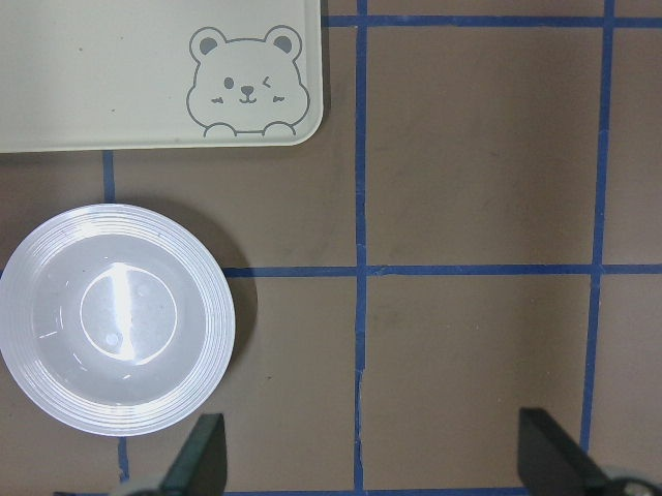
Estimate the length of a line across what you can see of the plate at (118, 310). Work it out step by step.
Actual size ≈ 22.3 cm
Edge pixels: (117, 205), (117, 435)
Apparent size = 435 − 205 = 230 px
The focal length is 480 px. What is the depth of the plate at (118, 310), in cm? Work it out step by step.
Depth = focal length × actual size / apparent size = 480 × 22.3 / 230 = 46.5 cm
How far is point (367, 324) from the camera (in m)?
0.49
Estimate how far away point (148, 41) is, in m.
0.45
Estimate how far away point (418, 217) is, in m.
0.47
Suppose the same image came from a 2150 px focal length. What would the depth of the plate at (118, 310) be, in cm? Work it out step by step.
Depth = focal length × actual size / apparent size = 2150 × 22.3 / 230 = 208.5 cm
